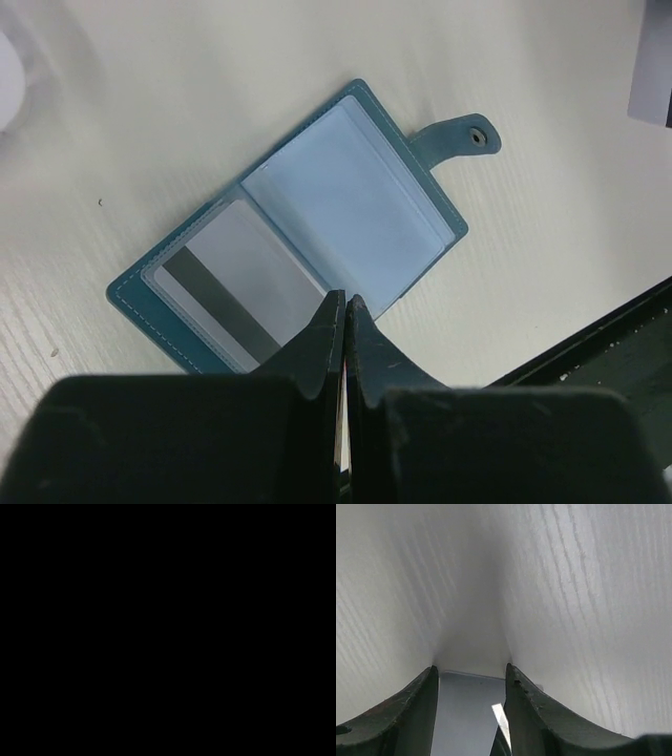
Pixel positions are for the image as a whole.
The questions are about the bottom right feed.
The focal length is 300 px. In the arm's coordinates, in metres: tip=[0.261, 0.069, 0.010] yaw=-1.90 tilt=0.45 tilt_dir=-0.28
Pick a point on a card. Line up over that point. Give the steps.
Card: at (464, 728)
Where the gripper would land: (471, 671)
Gap right in the picture: about -0.004 m
Gap up in the picture: about -0.038 m
Picture right, in the arm's axes = (cos(yaw), sin(yaw)) = (cos(-1.90), sin(-1.90)) = (-0.323, -0.946)
Picture up, in the arm's axes = (-sin(yaw), cos(yaw)) = (0.946, -0.323)
Move = gap right * picture right + gap up * picture up = -0.004 * (-0.323, -0.946) + (-0.038) * (0.946, -0.323) = (-0.035, 0.016) m
New position = tip + move = (0.261, 0.069) + (-0.035, 0.016) = (0.226, 0.085) m
Length of the move = sqrt((-0.035)^2 + 0.016^2) = 0.038 m
Lined up already (within 0.02 m)? 0.038 >= 0.02, so no
